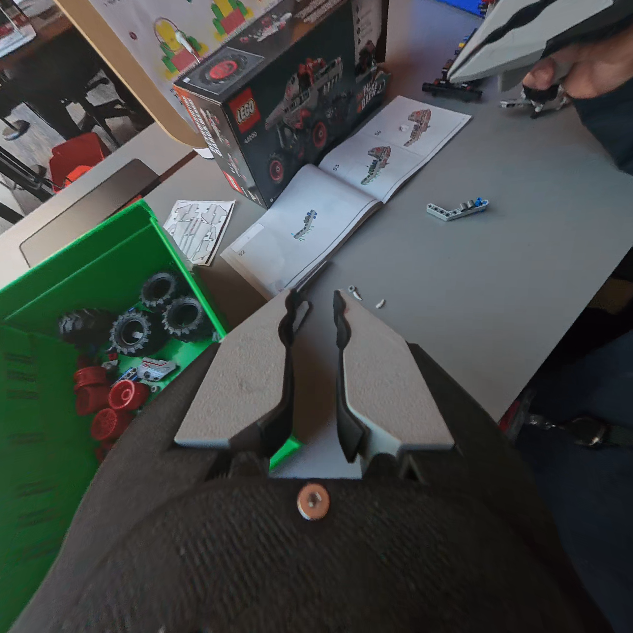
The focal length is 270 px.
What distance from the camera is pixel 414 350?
3.60 inches

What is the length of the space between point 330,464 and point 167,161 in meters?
0.557

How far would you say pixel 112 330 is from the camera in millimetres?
307

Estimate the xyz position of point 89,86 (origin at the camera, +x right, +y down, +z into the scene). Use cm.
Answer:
(-145.2, -147.1, 169.9)

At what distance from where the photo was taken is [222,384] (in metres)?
0.079

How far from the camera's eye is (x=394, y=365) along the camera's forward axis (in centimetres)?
8.5

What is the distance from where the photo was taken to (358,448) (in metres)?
0.075

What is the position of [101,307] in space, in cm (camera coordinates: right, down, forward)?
(-27.0, -1.2, 33.3)

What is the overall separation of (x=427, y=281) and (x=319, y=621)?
0.985 feet

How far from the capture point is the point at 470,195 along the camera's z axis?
1.086 feet

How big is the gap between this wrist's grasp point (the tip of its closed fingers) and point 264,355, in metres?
0.071

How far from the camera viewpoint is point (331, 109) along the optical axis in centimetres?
36.1

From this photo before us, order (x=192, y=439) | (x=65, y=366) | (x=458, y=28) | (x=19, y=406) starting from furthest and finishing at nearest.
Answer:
(x=458, y=28)
(x=65, y=366)
(x=19, y=406)
(x=192, y=439)

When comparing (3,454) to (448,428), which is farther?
(3,454)

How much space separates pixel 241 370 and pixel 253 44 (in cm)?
38.3

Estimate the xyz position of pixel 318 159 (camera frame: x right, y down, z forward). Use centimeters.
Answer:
(0.3, -23.5, 39.7)

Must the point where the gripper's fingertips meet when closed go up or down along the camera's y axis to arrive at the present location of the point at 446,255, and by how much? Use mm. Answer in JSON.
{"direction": "up", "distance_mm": 56}

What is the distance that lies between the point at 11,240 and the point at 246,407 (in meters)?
0.678

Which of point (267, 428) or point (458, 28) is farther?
point (458, 28)

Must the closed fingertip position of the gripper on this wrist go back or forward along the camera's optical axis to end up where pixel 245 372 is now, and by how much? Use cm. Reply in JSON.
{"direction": "back", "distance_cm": 7.0}

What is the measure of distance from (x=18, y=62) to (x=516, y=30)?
1777mm

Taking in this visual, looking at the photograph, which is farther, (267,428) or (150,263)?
(150,263)

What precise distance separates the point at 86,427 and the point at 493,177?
1.824 feet

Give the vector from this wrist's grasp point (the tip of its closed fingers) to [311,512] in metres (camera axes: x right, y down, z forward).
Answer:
(-0.001, 0.054, -0.099)

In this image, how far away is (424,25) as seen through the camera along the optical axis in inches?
19.52

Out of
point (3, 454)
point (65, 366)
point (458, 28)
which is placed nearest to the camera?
point (3, 454)

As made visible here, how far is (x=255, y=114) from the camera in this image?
0.288 metres
